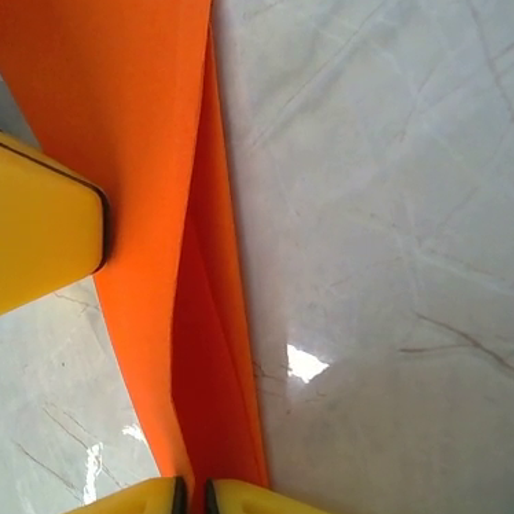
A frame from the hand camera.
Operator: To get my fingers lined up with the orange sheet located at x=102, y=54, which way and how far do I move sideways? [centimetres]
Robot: left 1.6 cm
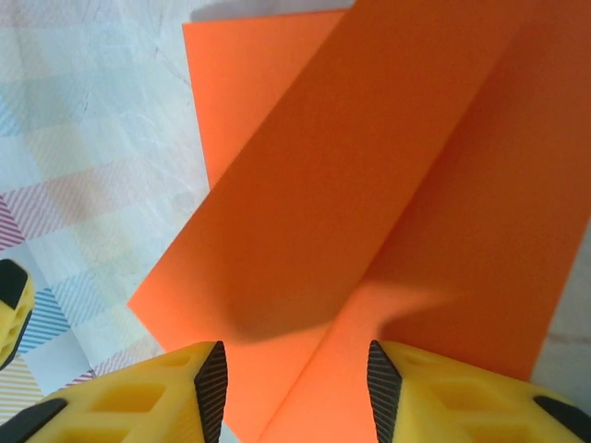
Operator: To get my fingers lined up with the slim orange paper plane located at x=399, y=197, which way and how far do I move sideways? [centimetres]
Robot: right 2.0 cm
